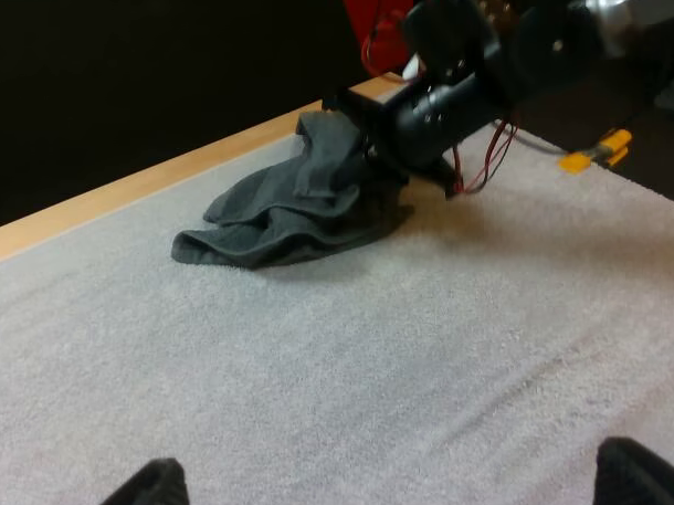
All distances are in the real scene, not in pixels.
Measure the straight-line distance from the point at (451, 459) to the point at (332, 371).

around 9.6 cm

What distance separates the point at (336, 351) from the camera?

around 45.6 cm

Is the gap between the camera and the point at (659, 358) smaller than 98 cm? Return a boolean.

true

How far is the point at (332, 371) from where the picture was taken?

around 44.4 cm

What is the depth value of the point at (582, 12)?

around 39.5 cm

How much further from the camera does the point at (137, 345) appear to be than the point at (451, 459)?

around 6.3 cm

